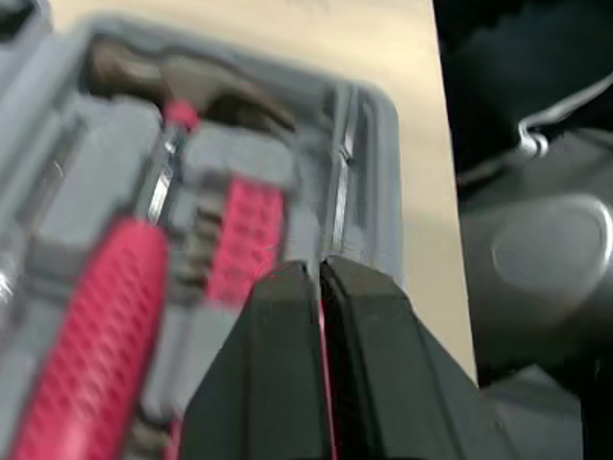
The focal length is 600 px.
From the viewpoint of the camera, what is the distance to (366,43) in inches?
10.01

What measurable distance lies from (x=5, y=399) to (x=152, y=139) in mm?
85

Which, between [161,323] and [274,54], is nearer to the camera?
[161,323]

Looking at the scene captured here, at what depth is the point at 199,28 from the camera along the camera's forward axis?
234mm

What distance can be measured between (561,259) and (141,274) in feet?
0.777

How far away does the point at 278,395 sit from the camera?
63 mm

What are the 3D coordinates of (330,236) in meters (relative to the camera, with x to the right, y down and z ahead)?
(0.007, 0.002, 0.173)

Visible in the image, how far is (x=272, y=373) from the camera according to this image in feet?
0.217

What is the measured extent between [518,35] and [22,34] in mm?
809

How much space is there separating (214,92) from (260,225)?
0.057 metres

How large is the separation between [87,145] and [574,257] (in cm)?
24.4

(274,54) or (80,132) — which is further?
(274,54)

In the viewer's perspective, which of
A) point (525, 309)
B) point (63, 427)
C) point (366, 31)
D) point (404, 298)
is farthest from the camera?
point (525, 309)

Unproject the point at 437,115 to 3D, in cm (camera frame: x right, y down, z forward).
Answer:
(5.0, -4.4, 23.3)

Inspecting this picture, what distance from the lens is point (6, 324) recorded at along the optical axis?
132 mm

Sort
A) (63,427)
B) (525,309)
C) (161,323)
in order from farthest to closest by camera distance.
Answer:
(525,309) → (161,323) → (63,427)

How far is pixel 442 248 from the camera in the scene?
0.635 ft

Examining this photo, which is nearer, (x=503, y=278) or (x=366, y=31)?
(x=366, y=31)

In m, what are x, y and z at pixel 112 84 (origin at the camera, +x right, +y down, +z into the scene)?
(-0.064, -0.048, 0.194)

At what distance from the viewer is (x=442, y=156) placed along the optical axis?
0.718ft

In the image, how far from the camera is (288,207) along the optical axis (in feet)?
0.580

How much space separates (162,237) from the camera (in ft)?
0.513

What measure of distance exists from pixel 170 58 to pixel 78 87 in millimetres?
34
